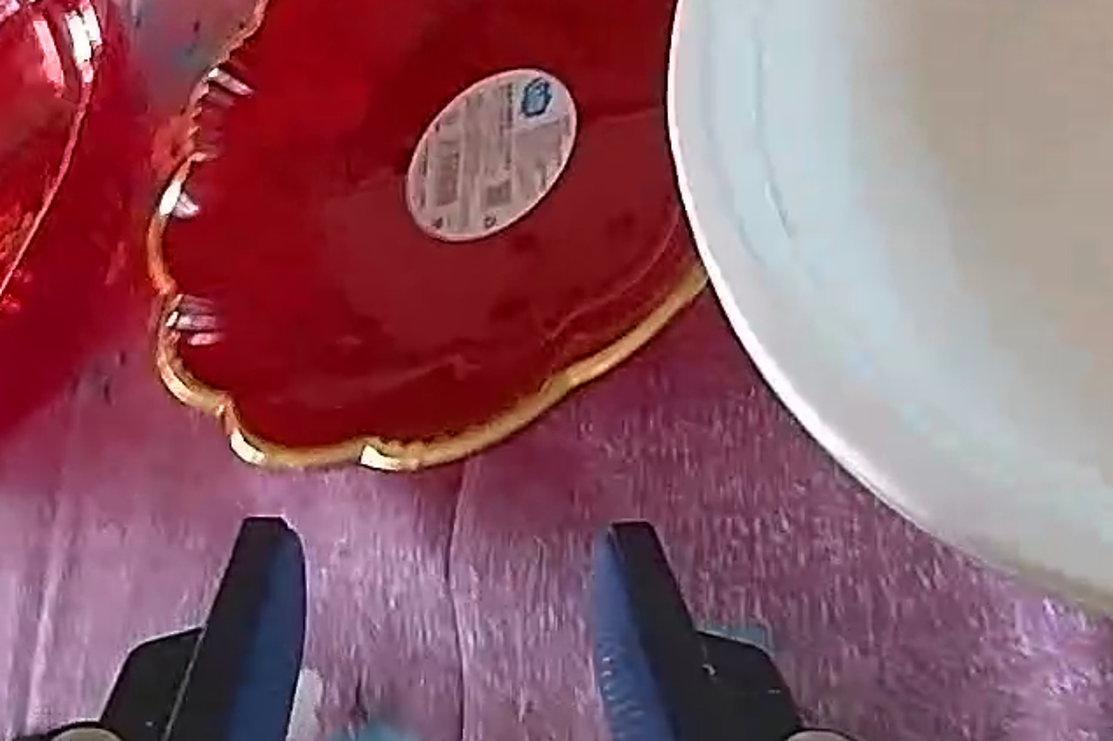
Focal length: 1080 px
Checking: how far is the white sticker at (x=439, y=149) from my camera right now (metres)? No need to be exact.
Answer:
0.25 m.
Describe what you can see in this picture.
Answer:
A shiny red dish with a scalloped gold rim and an oval label lies on a pinkish-purple surface, with part of a large white dish to the right, another shiny red object at the left edge, and my open gripper fingers at the bottom.
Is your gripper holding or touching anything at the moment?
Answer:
No, the fingers are open with nothing between them.
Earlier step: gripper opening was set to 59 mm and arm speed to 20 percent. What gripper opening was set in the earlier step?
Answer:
59 mm
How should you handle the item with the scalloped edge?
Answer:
Grip the rim gently and keep it level.
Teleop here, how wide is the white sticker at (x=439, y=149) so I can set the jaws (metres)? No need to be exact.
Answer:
0.05 m.
